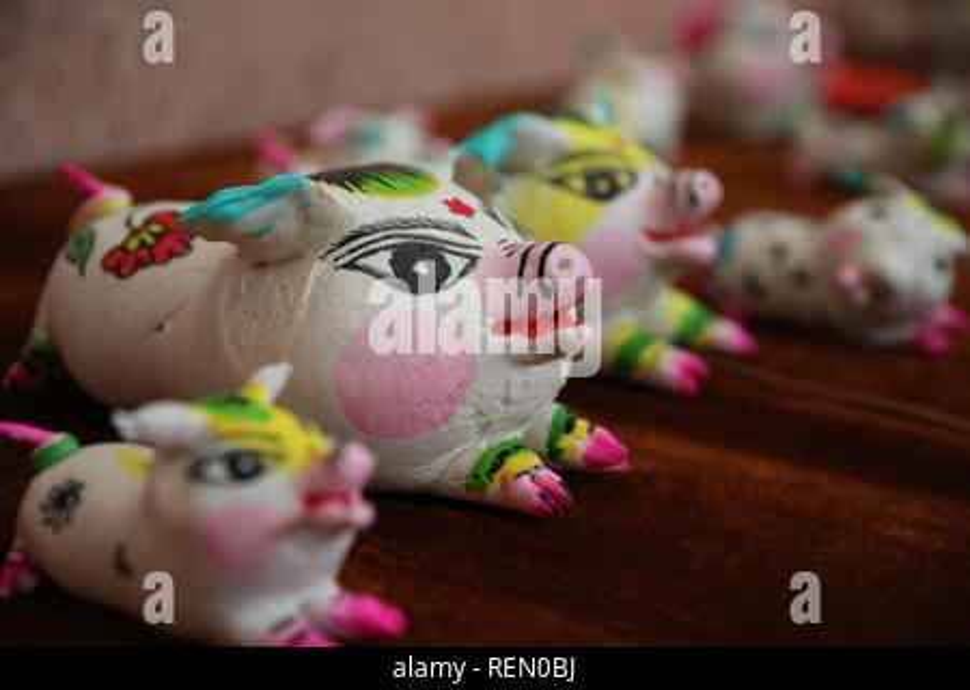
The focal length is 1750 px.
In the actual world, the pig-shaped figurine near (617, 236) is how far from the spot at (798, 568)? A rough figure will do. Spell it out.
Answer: Eleven centimetres.
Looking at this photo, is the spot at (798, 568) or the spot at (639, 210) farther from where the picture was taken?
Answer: The spot at (639, 210).
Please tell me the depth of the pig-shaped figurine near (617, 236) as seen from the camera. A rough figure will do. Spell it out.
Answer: Forty-six centimetres.
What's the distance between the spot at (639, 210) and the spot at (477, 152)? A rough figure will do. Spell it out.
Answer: Five centimetres.
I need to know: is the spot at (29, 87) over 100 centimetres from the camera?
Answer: No.
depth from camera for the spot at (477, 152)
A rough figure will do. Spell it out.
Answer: Forty-five centimetres.
